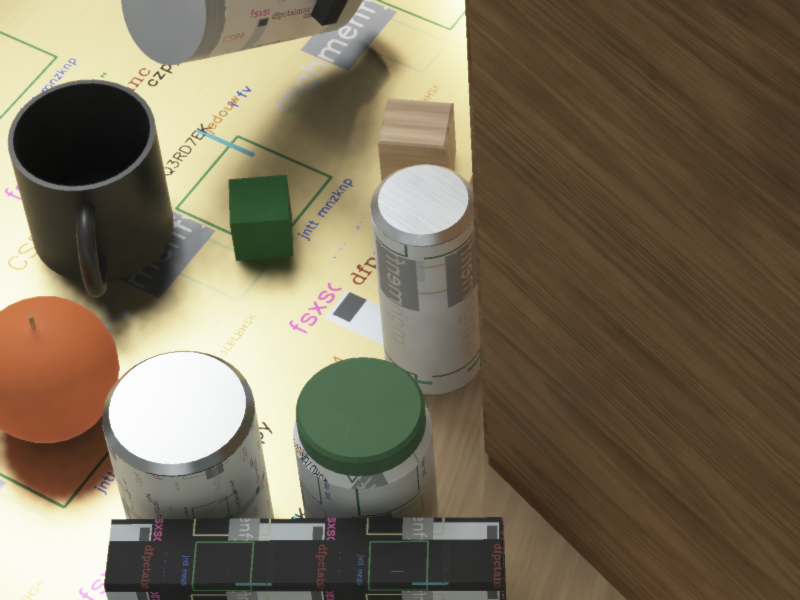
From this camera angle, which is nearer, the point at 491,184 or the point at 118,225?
the point at 491,184

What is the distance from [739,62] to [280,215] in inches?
20.55

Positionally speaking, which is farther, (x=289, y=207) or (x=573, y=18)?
(x=289, y=207)

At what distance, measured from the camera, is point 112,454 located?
120.0cm

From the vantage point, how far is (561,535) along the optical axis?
1.274 metres

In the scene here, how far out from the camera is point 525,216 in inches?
43.43

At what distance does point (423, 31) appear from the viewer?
150.0cm

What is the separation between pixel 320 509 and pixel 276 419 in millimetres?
124

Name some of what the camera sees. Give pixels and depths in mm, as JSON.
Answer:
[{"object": "mug", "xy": [84, 153], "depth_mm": 1424}, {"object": "block", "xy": [416, 135], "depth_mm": 1391}]

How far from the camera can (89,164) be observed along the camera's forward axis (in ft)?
4.697

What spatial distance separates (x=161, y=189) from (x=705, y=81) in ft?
1.722

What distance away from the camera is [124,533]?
1.190 m

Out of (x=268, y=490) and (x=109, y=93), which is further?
(x=109, y=93)

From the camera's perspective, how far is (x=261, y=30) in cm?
137.8

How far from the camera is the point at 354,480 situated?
1.186 metres

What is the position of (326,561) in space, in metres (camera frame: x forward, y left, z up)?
(1.175, 0.035, -0.123)

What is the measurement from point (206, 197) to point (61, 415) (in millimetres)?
196

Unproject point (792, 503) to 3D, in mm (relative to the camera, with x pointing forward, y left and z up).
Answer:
(1042, -164, -85)
